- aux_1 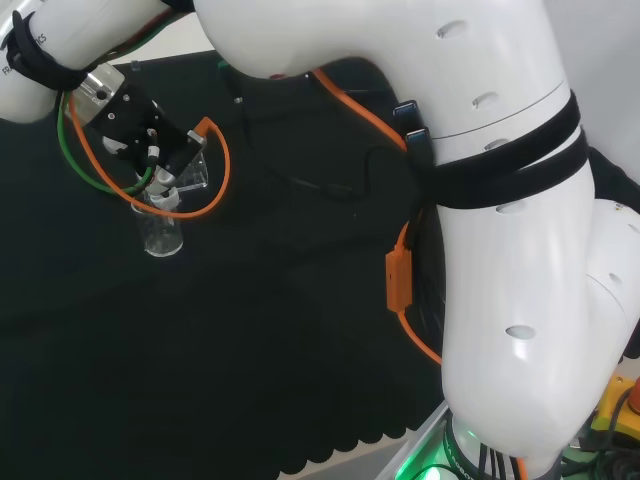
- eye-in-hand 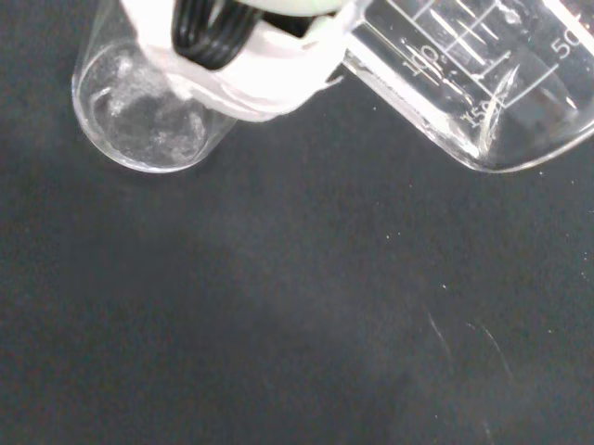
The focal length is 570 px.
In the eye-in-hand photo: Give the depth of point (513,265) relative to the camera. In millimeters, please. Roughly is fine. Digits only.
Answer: 333
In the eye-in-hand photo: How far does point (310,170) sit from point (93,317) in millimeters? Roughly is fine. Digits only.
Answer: 124
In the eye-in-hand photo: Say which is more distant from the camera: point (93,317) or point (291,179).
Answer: point (291,179)
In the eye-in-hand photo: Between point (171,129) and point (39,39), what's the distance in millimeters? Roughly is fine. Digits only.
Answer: 63
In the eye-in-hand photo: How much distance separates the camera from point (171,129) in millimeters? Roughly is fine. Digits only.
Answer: 249
